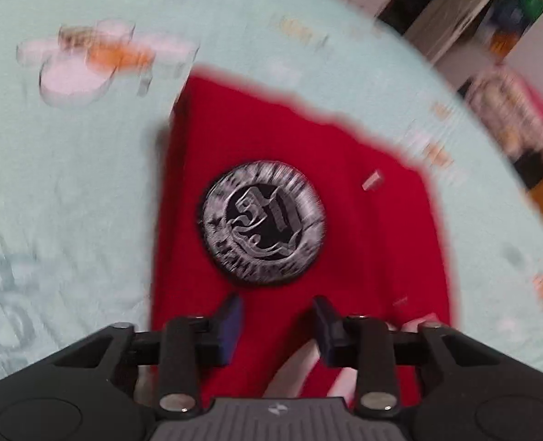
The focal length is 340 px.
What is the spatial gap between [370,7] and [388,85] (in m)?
1.885

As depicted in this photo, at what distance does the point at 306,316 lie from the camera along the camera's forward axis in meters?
0.149

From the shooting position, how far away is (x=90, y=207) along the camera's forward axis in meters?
0.171

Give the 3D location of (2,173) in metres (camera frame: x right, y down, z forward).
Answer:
(-0.155, -0.027, 0.150)

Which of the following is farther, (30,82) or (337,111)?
(337,111)

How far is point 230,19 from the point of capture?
47.4cm

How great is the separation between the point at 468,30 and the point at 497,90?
4.212ft

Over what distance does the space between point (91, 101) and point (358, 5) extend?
7.967ft

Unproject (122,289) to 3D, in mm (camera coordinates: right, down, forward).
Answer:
(-73, 34, 153)

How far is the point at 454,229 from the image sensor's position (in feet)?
1.277

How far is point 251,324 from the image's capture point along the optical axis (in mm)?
145

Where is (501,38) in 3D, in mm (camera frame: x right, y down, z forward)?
(1866, -1486, 2021)

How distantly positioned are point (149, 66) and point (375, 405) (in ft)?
1.042

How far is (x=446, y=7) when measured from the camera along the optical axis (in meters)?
2.308

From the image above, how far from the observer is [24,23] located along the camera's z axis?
23.5cm

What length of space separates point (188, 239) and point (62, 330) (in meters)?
0.073

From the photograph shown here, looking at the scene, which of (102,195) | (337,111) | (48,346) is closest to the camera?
(48,346)

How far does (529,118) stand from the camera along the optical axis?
1254 millimetres

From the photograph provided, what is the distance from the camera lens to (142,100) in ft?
0.815

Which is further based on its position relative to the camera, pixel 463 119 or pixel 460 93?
pixel 460 93

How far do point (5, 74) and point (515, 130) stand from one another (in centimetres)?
180.6

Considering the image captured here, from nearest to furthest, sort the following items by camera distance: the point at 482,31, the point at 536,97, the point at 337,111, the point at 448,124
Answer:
1. the point at 337,111
2. the point at 448,124
3. the point at 536,97
4. the point at 482,31

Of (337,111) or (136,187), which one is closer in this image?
(136,187)
